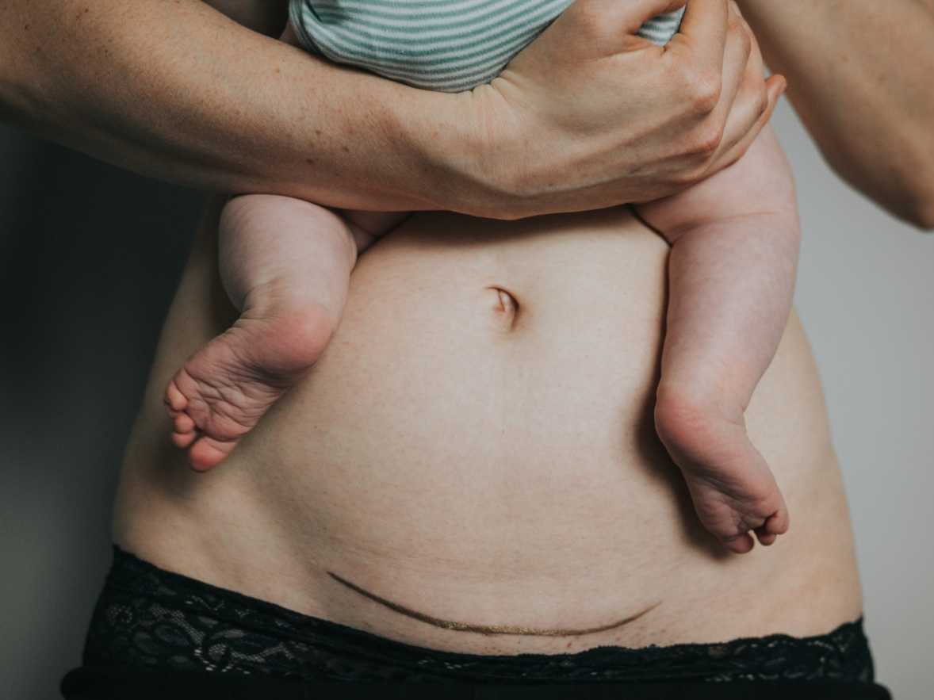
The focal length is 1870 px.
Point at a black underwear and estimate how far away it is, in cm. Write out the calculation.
Position in the image: (355, 655)
Opposite edges: (89, 629), (869, 674)
Apparent size = √((869 − 89)² + (674 − 629)²) = 781 px
Actual size ≈ 34.0 cm
Distance = focal length × actual size ÷ apparent size = 1870 × 34.0 ÷ 781 = 81.4 cm
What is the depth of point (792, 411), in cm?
87.0
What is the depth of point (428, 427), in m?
0.807
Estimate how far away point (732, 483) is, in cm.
79.3
